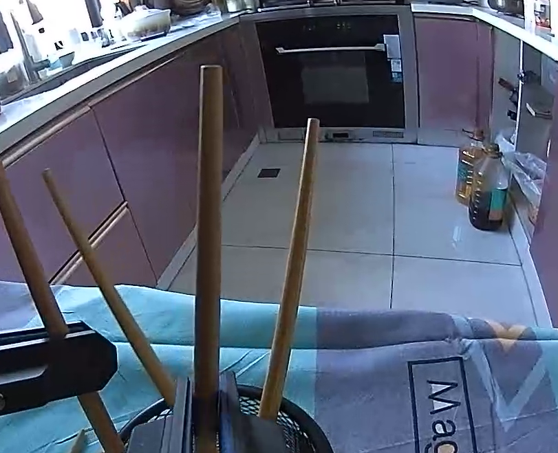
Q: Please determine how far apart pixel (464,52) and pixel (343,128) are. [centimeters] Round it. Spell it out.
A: Eighty-five centimetres.
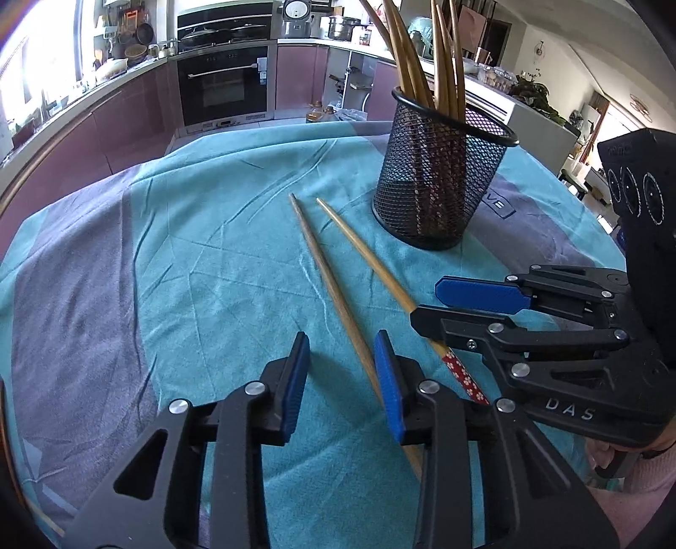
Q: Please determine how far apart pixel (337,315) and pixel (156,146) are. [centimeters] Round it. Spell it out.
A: One hundred eighty-two centimetres.
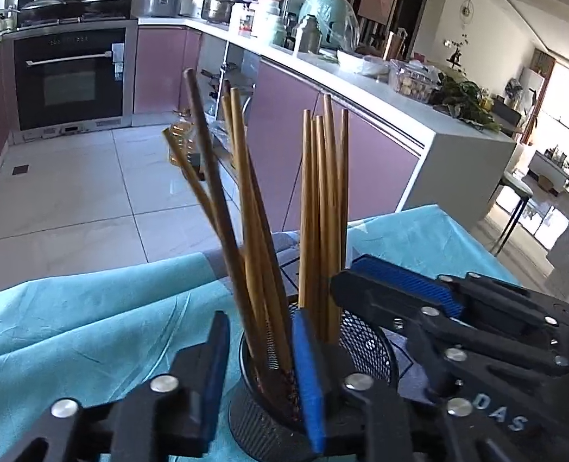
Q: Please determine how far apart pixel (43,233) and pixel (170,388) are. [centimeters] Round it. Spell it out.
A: One hundred fifty-one centimetres.
